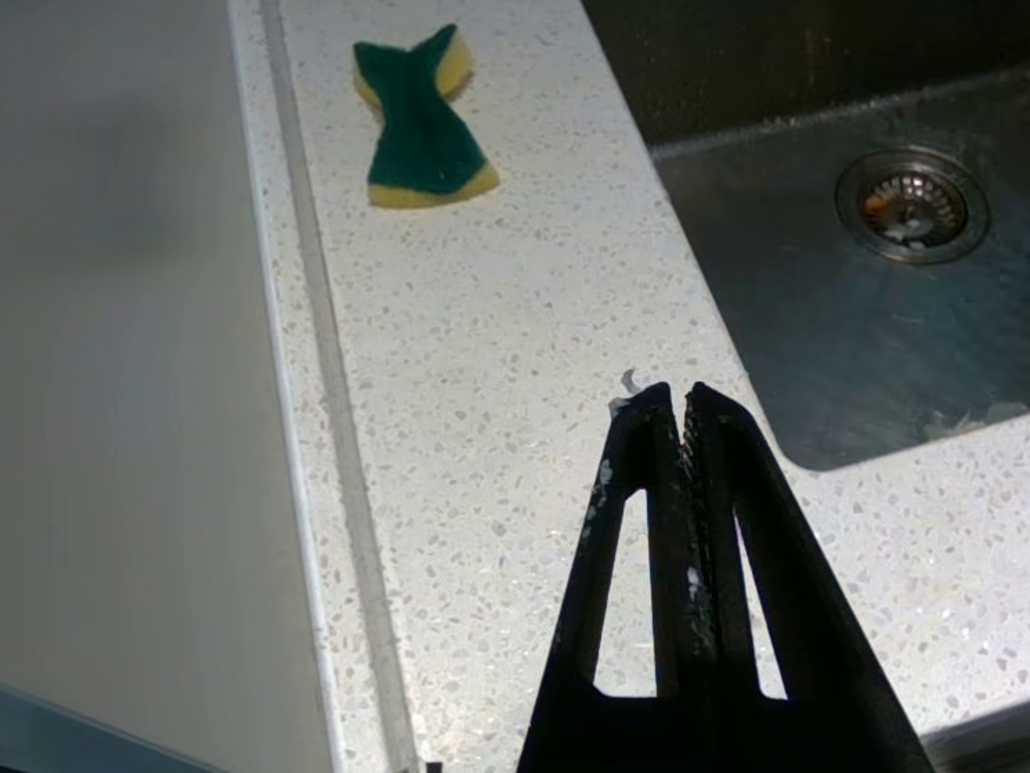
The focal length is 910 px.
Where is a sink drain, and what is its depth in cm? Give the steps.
Position in the image: (911, 202)
Edges: (837, 206), (986, 206)
Size in pixels = 986 − 837 = 149 px
Real size ≈ 11.0 cm
Depth = focal length × real size / size in pixels = 910 × 11.0 / 149 = 67.2 cm
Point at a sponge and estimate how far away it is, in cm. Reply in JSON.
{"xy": [432, 168], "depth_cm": 37.8}
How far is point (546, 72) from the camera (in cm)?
42.3
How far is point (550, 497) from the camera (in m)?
0.317
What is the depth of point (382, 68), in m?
0.396
